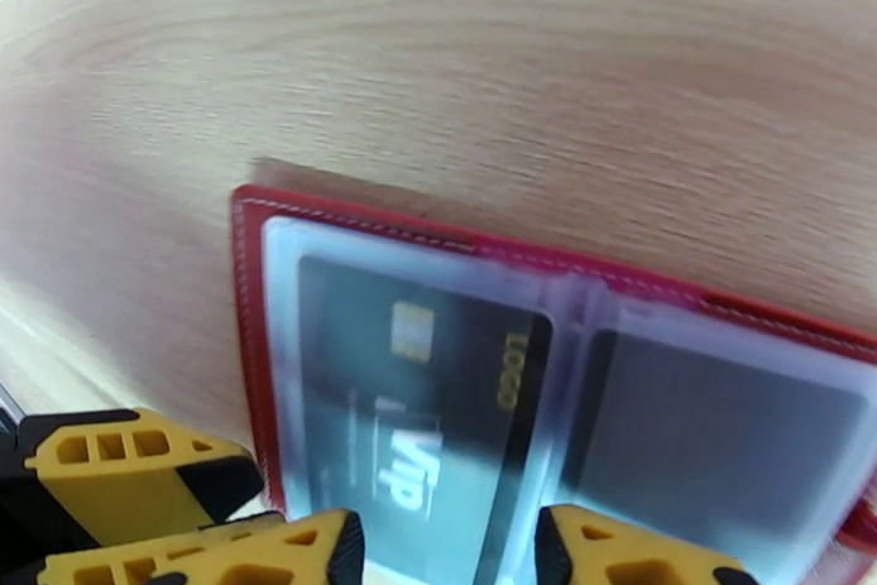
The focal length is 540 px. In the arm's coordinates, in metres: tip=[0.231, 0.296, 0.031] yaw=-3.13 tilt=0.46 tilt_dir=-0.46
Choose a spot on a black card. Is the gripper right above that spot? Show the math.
Black card: at (422, 378)
Spot straight below the gripper: (491, 474)
Gap right in the picture ~ -0.015 m
Gap up in the picture ~ 0.021 m
Picture right, in the arm's axes = (cos(yaw), sin(yaw)) = (cos(-3.13), sin(-3.13)) = (-1.000, -0.012)
Picture up, in the arm's axes = (-sin(yaw), cos(yaw)) = (0.012, -1.000)
Move = gap right * picture right + gap up * picture up = -0.015 * (-1.000, -0.012) + 0.021 * (0.012, -1.000) = (0.015, -0.021) m
Target = tip + move = (0.231, 0.296) + (0.015, -0.021) = (0.246, 0.275) m
Distance to move = sqrt(0.015**2 + (-0.021)**2) = 0.026 m
Lined up (within 0.02 m)? 0.026 >= 0.02, so no
